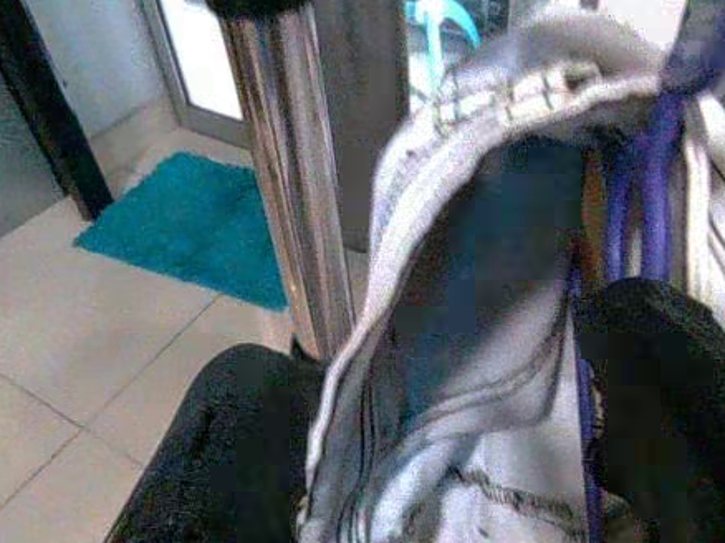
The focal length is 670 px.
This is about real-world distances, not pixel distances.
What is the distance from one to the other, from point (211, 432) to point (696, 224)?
0.078 meters

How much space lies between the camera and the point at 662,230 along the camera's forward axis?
3.99 inches

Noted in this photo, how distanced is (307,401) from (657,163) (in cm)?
6.4

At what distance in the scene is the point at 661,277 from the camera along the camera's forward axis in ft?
0.338

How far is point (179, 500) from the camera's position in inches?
2.56

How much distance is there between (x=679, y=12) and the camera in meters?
0.469

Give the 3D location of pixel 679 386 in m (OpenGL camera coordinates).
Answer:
(0.036, -0.013, -0.072)

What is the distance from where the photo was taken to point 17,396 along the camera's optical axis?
3.697 ft

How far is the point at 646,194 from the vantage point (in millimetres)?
102

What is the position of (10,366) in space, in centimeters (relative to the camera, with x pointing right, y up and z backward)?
(-60.8, -16.6, -117.0)

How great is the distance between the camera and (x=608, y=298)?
9.1cm

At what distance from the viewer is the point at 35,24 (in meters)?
1.177

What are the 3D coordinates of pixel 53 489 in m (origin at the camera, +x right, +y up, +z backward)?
(-0.466, -0.330, -1.010)

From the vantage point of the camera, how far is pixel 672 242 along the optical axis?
0.335ft
